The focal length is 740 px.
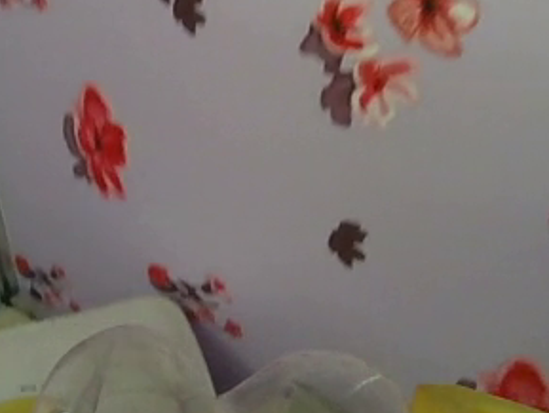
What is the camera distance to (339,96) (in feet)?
1.70

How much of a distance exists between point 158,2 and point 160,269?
27.3 centimetres

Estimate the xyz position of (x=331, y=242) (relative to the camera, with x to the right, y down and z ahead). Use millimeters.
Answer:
(43, 27, 586)

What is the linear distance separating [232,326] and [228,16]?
0.989ft

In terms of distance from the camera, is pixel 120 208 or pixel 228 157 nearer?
pixel 228 157

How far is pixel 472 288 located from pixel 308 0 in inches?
9.00

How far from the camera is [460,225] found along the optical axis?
512 mm

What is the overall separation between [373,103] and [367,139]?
2.9cm

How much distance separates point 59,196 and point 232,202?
237 mm

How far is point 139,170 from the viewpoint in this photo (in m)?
0.67

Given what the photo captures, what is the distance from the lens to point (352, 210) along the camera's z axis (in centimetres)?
55.8

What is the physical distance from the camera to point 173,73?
59.3 centimetres

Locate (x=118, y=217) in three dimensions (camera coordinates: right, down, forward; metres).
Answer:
(-0.155, 0.011, 0.728)

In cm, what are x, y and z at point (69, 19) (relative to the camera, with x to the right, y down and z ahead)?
(-18.2, -16.5, 63.2)

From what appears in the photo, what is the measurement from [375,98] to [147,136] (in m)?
0.23

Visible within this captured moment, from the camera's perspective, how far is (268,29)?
20.56 inches

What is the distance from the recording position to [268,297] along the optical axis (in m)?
0.66

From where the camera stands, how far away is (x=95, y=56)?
636 mm

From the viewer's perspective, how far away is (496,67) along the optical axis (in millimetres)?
445
